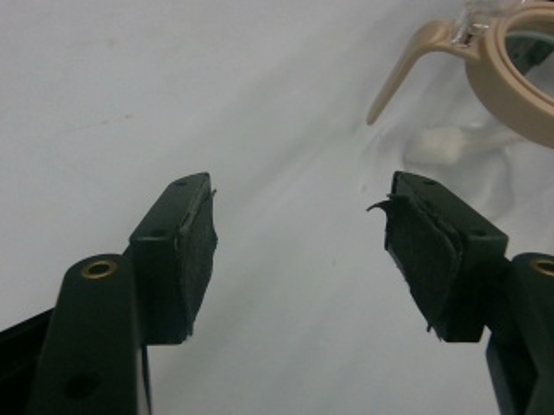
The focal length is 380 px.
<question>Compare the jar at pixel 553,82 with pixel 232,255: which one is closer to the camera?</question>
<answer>pixel 232,255</answer>
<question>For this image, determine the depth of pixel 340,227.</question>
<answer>around 8.6 inches</answer>
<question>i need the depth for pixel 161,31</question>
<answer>around 11.0 inches</answer>
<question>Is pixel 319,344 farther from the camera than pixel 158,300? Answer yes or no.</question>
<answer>yes</answer>
